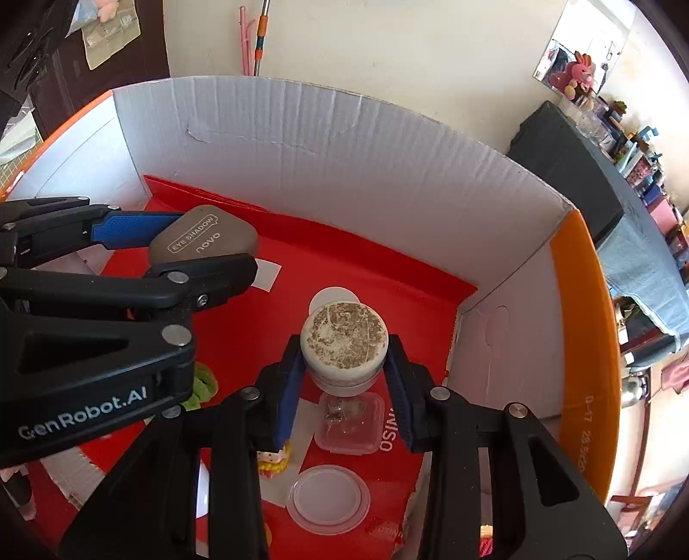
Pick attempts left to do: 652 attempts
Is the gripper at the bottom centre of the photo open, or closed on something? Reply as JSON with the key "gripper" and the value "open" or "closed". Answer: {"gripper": "closed"}
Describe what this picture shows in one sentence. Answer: Black gripper jaws hold a small white round container and a grey-brown case over an open box with a red bottom and several small items inside.
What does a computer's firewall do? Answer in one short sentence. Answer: A firewall controls network traffic and blocks connections that are not allowed.
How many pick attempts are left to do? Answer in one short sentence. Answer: There are 652 attempts left to do.
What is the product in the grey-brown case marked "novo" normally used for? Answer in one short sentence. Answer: It is normally used to add colour to the eyelids.
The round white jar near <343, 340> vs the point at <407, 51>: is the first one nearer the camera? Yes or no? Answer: Yes.
